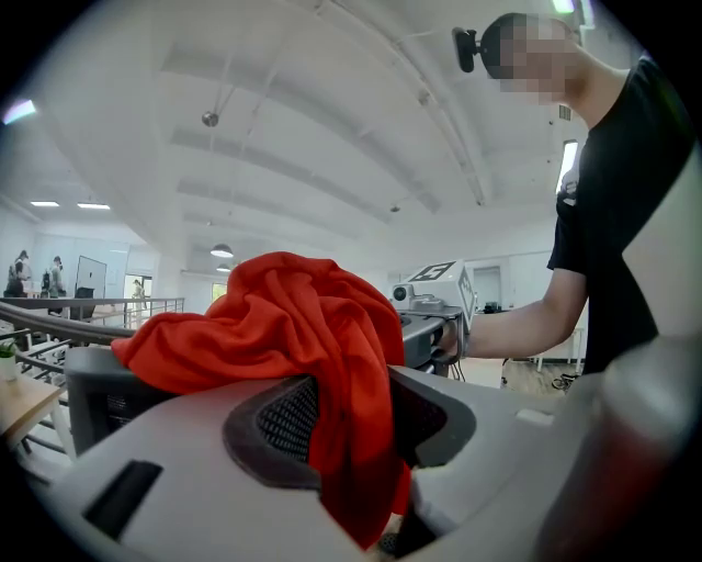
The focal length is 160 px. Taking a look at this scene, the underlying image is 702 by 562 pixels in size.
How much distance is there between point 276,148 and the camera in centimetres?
239.8

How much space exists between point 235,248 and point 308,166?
4.175m

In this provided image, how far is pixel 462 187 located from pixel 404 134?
1920mm

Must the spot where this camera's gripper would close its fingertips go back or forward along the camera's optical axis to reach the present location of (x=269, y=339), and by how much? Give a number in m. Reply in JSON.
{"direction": "back", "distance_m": 0.029}

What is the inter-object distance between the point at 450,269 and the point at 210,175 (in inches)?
181.04

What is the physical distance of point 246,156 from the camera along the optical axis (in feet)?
7.787

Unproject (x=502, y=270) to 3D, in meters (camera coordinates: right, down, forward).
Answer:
(4.806, -0.389, 4.153)

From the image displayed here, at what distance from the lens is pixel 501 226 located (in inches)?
121.19

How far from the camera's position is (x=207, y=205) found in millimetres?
3319

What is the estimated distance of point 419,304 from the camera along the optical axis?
17.7 centimetres

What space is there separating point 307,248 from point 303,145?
4.086 meters

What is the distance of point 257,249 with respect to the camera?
5623 mm

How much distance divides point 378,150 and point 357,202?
1.744m

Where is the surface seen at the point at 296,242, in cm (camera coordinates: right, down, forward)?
(-196.6, -148.5, 576.7)

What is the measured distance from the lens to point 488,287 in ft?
15.958

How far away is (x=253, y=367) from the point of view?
0.075 meters

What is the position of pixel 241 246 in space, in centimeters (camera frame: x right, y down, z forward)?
(-390.5, -130.9, 525.5)

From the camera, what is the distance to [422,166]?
2682 mm

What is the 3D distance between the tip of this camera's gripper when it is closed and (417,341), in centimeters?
5.8

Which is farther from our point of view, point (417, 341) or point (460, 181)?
point (460, 181)

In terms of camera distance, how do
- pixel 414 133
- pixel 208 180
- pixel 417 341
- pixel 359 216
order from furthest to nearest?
pixel 359 216 > pixel 208 180 > pixel 414 133 > pixel 417 341

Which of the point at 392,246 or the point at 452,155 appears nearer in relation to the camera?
the point at 452,155

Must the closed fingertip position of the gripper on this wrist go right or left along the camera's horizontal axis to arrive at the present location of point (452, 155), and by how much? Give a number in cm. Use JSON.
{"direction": "right", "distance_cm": 161.1}

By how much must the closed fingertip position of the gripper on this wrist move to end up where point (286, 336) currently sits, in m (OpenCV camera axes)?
(-0.042, -0.025, -0.028)

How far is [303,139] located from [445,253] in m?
4.304

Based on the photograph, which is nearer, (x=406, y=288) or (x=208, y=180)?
(x=406, y=288)

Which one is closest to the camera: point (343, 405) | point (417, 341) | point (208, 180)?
point (343, 405)
